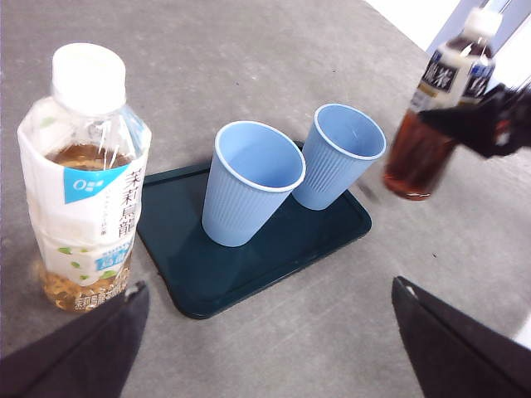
<question>How far is the bottle near (84, 143) displaced vertically from the end effector's aim, in the end effector frame?</question>
<answer>up: 32 millimeters</answer>
<question>I need the approach-axis distance from the fingertips to the bottle near (84, 143).</question>
<answer>approx. 79 millimeters</answer>
<question>Lateral offset, tool tip to the bottle near (84, 143)?</question>
<answer>left: 93 millimeters</answer>
